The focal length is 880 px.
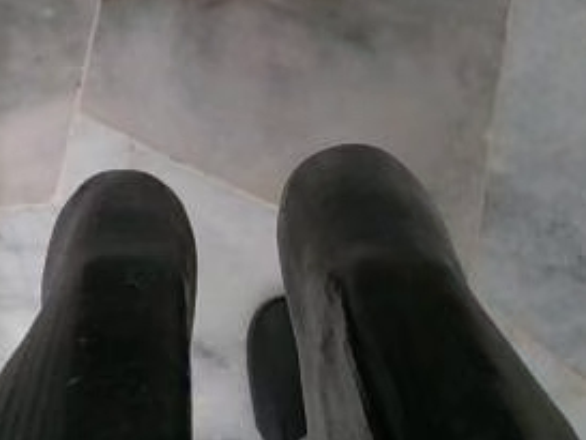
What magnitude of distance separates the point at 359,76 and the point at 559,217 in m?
0.184

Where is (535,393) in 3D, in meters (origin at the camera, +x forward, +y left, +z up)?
(0.087, -0.023, -0.016)

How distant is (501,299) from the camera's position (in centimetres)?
68.3

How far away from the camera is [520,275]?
2.249 feet

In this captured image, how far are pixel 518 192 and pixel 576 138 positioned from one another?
2.41 inches

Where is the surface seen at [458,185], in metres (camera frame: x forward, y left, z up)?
(0.682, -0.124, 0.026)

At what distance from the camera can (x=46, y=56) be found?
25.84 inches

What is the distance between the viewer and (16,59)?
65.5cm

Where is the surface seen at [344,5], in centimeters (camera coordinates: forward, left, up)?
(67.8, -4.0, 16.6)

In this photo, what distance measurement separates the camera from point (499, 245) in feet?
2.246

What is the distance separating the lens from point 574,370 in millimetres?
688

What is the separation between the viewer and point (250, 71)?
669 mm

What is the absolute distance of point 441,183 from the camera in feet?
2.232

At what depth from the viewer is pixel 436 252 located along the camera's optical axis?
92 mm

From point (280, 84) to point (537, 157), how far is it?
203mm
